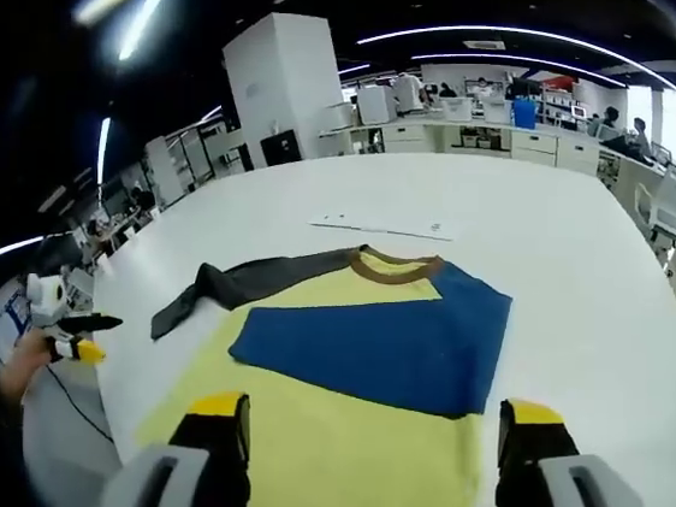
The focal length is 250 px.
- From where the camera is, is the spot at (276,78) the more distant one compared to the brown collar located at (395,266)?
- yep
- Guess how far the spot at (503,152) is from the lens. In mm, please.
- Somewhere near 3316mm.
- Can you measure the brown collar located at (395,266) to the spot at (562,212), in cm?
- Close to 39.0cm.
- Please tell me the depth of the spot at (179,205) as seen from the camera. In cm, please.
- Somewhere near 138.6cm.
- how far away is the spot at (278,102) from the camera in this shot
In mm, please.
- About 2571mm from the camera.
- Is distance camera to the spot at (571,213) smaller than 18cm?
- nope
